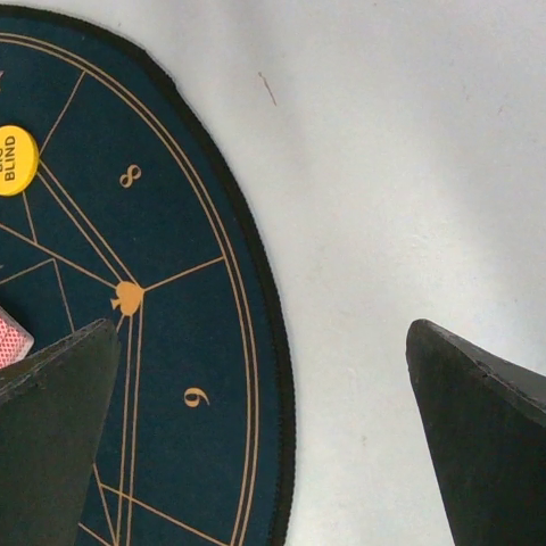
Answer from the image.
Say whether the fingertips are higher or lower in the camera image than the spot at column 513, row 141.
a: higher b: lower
b
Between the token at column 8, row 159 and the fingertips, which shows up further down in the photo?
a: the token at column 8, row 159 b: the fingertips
b
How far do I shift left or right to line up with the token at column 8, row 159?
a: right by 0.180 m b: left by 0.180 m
b
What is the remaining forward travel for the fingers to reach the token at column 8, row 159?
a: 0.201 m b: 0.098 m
a
